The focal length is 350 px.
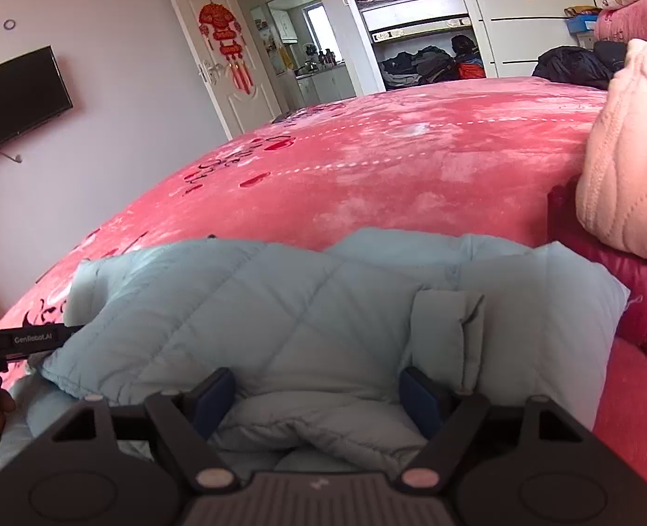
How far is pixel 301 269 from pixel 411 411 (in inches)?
2.98

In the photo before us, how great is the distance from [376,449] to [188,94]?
2576 millimetres

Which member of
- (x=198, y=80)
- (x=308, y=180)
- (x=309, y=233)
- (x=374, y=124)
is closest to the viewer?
(x=309, y=233)

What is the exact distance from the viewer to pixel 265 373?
129 mm

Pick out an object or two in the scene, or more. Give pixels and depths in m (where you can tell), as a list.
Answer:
- pale blue quilted padded coat [274,312]
- open white wardrobe [414,27]: 1.809 m
- pink heart-printed plush blanket [367,167]: 0.421 m

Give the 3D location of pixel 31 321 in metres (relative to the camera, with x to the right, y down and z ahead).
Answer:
(-0.460, 0.079, 0.399)

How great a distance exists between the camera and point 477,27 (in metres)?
1.622

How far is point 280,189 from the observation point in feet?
1.488

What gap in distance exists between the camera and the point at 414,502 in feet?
0.151

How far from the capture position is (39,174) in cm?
118.8

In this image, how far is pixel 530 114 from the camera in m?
0.455

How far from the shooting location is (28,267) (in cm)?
113.9

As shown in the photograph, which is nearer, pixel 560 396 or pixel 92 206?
pixel 560 396

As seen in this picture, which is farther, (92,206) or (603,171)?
(92,206)

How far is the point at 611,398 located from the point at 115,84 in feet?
7.467

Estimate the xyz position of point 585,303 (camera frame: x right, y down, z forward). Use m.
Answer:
(0.089, 0.011, 0.093)

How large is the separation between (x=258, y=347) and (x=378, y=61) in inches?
96.92

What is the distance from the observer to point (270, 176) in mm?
526
